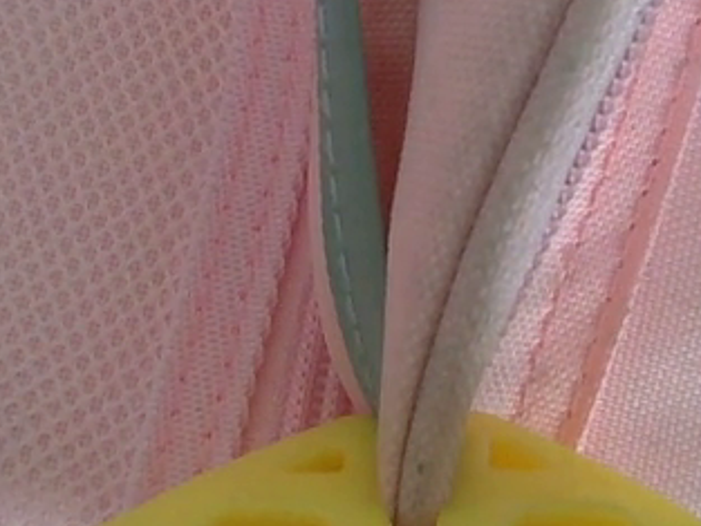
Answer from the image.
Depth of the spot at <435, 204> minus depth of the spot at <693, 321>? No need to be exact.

-0.02 m

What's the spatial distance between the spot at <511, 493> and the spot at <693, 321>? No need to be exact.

0.04 m

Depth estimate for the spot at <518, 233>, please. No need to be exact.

0.08 m

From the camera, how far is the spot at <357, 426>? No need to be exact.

0.09 m

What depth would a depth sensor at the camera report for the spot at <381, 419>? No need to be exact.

0.08 m

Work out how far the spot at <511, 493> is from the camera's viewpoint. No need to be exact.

0.07 m

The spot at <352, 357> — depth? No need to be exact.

0.09 m

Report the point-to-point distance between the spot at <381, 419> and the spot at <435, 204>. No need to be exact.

0.02 m

